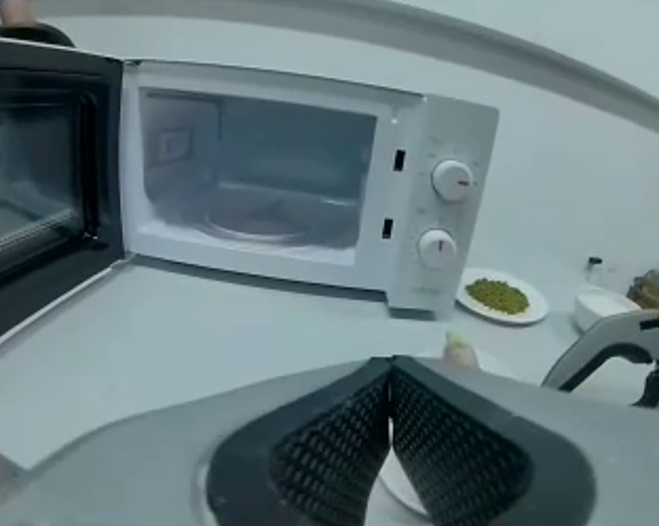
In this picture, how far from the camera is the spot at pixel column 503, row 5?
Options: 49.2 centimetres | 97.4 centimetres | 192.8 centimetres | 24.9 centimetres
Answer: 97.4 centimetres
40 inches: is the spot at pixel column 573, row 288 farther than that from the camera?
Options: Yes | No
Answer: No
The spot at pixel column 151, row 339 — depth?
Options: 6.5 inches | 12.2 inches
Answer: 12.2 inches
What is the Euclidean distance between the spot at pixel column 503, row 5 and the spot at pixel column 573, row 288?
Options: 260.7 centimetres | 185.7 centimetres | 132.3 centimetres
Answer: 132.3 centimetres
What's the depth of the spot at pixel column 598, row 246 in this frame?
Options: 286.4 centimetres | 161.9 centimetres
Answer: 161.9 centimetres
